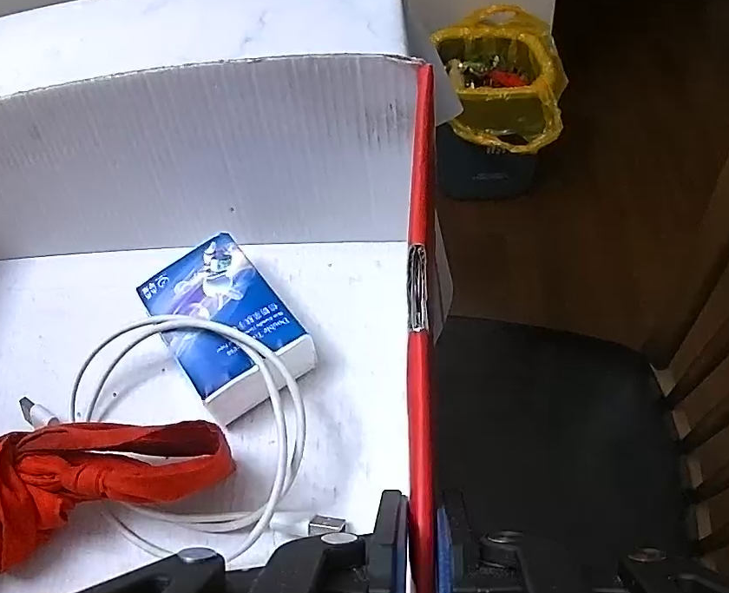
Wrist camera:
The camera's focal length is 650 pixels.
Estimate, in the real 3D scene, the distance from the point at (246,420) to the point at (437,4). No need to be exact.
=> About 1193 millimeters.
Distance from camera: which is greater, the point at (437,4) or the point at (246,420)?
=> The point at (437,4).
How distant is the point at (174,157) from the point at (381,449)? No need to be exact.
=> About 161 millimeters.
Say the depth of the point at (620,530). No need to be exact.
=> About 549 millimeters.
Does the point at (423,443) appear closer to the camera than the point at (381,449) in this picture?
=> Yep.
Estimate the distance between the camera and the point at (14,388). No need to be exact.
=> About 294 millimeters.
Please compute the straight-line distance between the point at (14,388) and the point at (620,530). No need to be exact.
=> About 522 millimeters.
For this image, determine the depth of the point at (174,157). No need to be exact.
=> About 286 millimeters.
